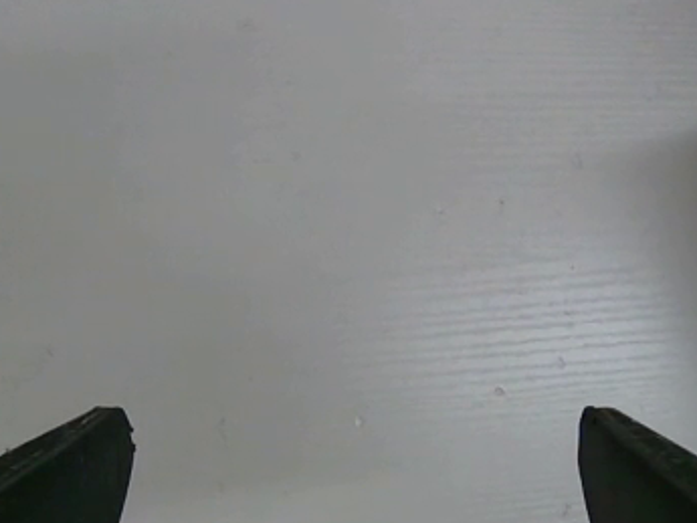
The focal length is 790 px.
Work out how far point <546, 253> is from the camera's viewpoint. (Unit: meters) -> About 0.280 meters
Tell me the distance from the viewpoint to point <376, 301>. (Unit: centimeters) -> About 27.2 centimeters
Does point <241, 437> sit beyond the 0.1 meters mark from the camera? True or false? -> True
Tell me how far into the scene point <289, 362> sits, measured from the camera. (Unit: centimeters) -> About 26.5 centimeters
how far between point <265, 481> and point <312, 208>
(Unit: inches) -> About 3.8 inches
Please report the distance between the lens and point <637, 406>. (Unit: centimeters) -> About 26.4 centimeters
